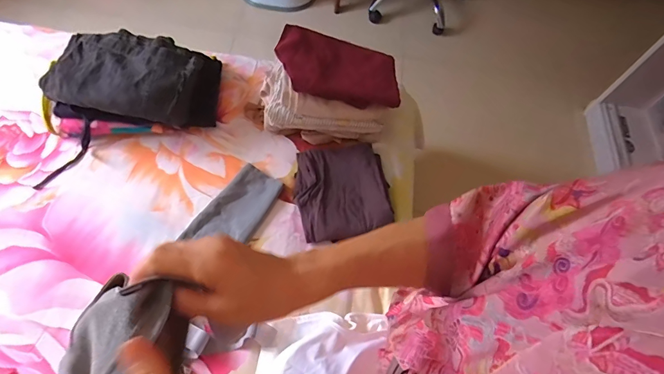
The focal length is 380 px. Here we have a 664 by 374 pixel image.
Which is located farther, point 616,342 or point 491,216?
point 491,216

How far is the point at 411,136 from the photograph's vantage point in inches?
39.74

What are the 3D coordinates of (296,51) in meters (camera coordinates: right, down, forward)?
(-0.074, -0.283, 0.805)

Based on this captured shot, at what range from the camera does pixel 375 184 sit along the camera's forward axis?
87.4 centimetres

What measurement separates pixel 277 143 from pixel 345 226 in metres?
0.274

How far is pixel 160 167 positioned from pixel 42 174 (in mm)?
252

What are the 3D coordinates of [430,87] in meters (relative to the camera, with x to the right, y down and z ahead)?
(0.528, -0.535, 2.048)

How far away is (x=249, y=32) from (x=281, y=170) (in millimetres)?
1191

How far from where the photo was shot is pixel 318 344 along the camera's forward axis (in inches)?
27.53

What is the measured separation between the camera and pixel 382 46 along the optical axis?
2.024 meters

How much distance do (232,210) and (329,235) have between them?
22.2 centimetres

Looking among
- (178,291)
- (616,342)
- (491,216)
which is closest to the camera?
(616,342)

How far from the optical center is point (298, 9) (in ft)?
6.341

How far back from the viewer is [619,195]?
272 mm

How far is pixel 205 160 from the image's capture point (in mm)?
907

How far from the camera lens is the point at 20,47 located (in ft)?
3.418

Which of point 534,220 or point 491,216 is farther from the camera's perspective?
point 491,216

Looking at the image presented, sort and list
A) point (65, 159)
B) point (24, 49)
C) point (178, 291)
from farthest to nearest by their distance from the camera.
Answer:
point (24, 49), point (65, 159), point (178, 291)

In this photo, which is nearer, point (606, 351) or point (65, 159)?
point (606, 351)

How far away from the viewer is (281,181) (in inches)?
35.10

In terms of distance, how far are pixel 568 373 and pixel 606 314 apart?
4.4 cm

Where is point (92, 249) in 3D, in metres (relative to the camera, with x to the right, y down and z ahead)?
(-0.490, 0.128, 0.794)

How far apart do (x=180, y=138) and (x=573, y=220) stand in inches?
33.10
